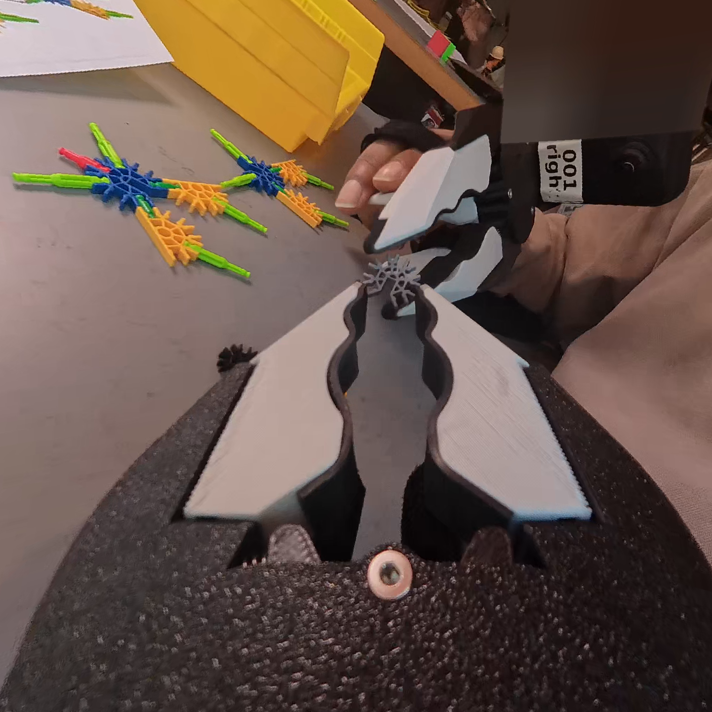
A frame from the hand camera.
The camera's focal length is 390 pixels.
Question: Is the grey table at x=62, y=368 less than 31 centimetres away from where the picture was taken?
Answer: Yes.

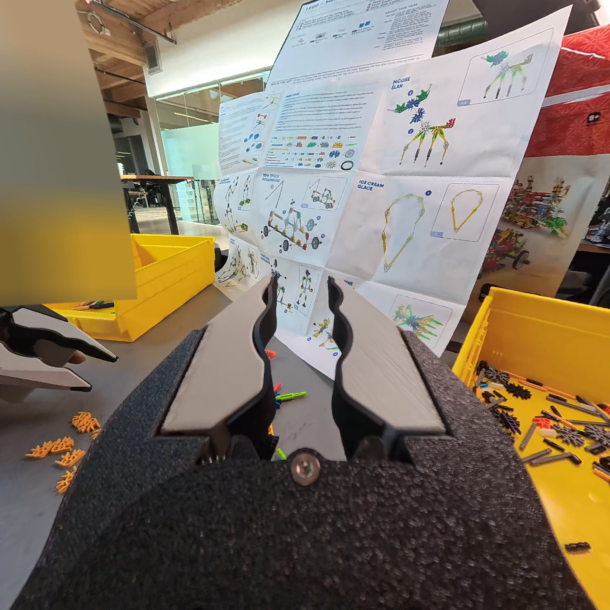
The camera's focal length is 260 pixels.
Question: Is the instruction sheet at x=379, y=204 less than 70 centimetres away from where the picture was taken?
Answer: Yes.

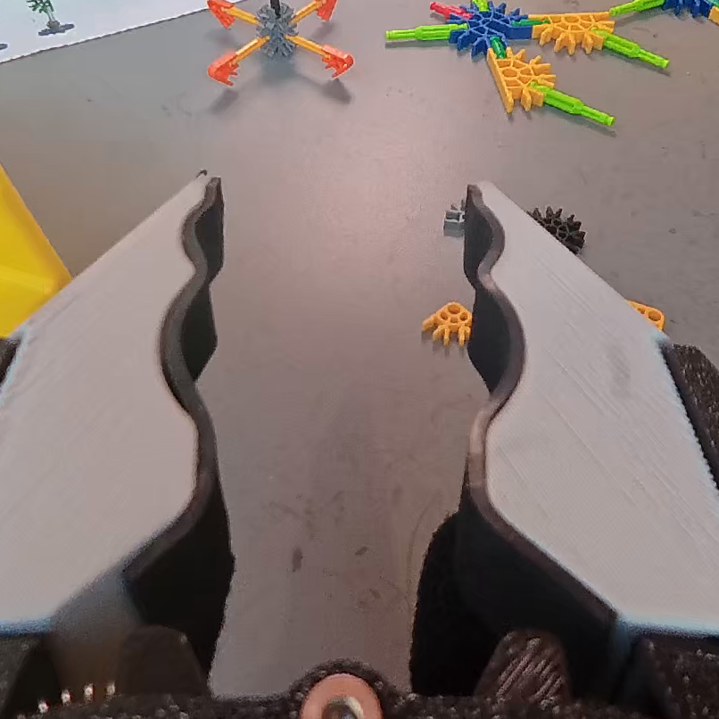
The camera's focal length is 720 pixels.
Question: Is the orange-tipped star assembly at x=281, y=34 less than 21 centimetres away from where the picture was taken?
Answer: No.

